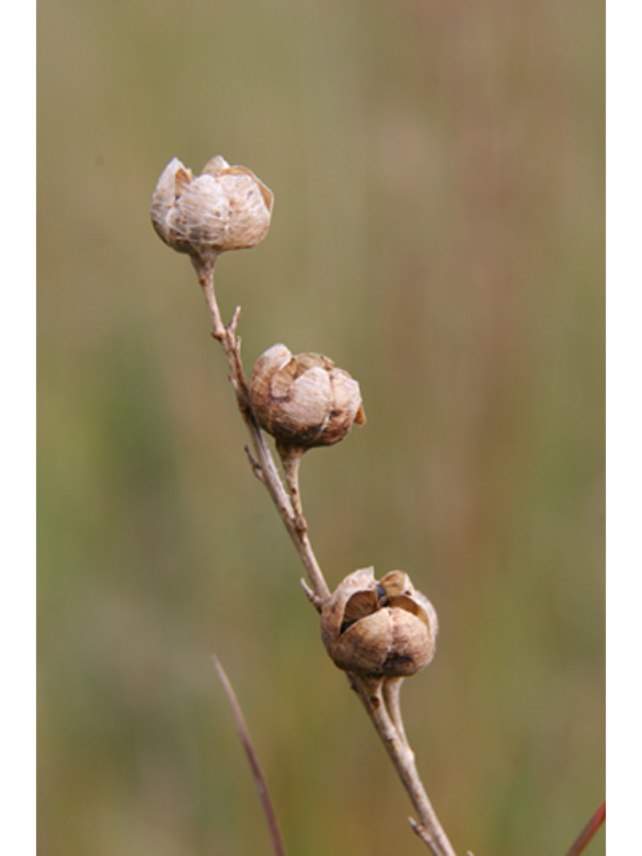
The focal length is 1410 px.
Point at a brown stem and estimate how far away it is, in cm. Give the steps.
Pixel: (321, 591)
Opposite edges: (197, 262), (442, 852)
Size in pixels = sqrt((442 - 197)^2 + (852 - 262)^2) = 639 px
Actual size ≈ 4.2 cm
Distance from the camera = focal length * actual size / size in pixels = 1410 * 4.2 / 639 = 9.3 cm
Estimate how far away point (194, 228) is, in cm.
9.5
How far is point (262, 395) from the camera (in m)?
0.092
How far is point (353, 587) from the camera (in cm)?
9.0
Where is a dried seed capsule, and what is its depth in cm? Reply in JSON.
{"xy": [210, 209], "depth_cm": 9.5}
